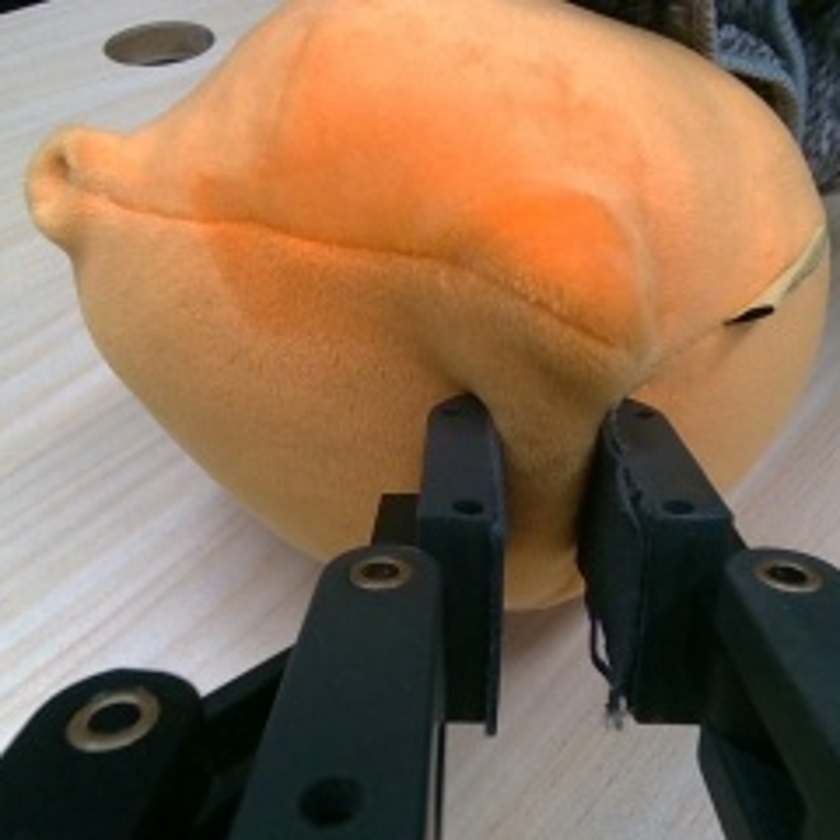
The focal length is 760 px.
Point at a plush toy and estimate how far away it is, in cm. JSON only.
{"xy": [467, 197], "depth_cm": 10.7}
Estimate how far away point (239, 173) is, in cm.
9.8
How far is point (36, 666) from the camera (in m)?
0.15
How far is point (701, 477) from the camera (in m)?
0.08
